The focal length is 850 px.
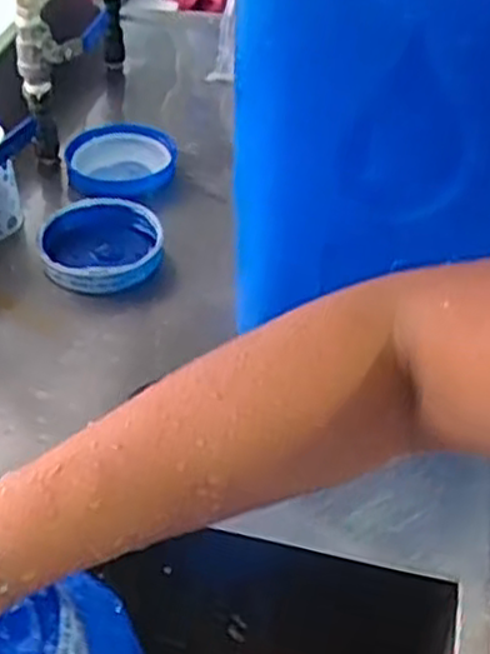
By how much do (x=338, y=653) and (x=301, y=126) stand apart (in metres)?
0.517

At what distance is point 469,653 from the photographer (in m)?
0.543

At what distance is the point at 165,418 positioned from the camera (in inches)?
13.73

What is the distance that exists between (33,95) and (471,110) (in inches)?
20.84

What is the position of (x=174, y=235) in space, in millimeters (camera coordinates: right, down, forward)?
(-72, -90, 856)

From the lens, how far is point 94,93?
3.888 feet

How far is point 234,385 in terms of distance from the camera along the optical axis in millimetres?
346

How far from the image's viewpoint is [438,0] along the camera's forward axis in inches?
20.83

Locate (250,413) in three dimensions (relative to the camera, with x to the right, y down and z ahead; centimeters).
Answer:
(0.2, 3.5, 34.1)

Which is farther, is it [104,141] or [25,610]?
[104,141]

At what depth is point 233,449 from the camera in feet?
1.120

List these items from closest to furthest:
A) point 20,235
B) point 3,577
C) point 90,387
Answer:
point 3,577, point 90,387, point 20,235

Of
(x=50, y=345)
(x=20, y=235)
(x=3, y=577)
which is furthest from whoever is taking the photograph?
(x=20, y=235)

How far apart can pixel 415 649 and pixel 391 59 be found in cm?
54.9

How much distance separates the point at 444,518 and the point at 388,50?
322mm

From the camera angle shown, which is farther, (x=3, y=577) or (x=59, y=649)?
(x=59, y=649)

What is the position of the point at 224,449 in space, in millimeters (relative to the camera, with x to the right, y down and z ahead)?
(-8, 50, 341)

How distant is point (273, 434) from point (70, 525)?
0.090 meters

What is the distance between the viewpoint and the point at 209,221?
3.006 feet

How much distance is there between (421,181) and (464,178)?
27 mm

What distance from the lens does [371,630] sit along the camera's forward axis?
0.817 m

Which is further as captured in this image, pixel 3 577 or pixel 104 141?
pixel 104 141

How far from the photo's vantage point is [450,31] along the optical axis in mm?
535
